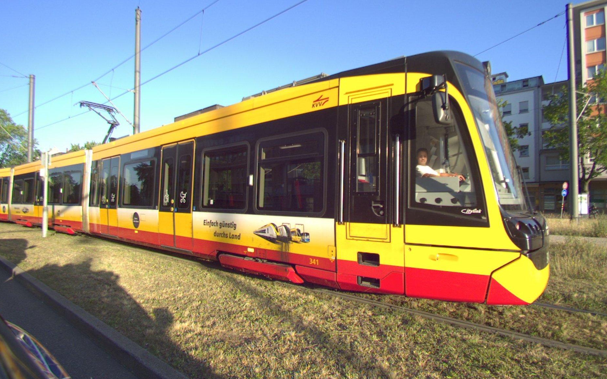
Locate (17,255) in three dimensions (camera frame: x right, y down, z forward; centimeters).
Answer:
(-715, 159, 795)

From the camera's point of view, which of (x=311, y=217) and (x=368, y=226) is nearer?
(x=368, y=226)

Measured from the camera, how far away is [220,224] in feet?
20.1

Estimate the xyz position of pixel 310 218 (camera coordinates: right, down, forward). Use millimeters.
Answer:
(97, 419, 4740)

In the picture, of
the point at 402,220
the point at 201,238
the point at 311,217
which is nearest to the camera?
the point at 402,220

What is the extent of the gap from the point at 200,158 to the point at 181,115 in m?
1.81

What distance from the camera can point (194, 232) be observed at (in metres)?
6.74

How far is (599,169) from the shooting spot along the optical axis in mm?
31201

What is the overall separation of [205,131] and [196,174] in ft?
3.05

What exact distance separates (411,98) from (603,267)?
21.1 ft

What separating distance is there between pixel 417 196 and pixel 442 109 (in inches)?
40.5

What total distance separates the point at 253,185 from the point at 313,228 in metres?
1.68

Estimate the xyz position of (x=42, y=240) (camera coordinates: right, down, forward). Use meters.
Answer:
(-9.18, 1.74, 11.20)

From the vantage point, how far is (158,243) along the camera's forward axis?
25.3ft

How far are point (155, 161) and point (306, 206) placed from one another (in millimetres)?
5068

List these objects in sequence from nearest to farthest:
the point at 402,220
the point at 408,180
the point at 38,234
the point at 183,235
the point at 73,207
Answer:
the point at 402,220, the point at 408,180, the point at 183,235, the point at 73,207, the point at 38,234

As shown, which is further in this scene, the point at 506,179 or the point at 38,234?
the point at 38,234

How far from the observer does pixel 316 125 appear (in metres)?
4.66

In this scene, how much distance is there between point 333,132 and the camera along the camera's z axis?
4642mm

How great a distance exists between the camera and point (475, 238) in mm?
3647

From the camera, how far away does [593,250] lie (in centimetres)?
819

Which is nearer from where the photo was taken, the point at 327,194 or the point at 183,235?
the point at 327,194

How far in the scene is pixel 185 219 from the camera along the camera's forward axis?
695 centimetres
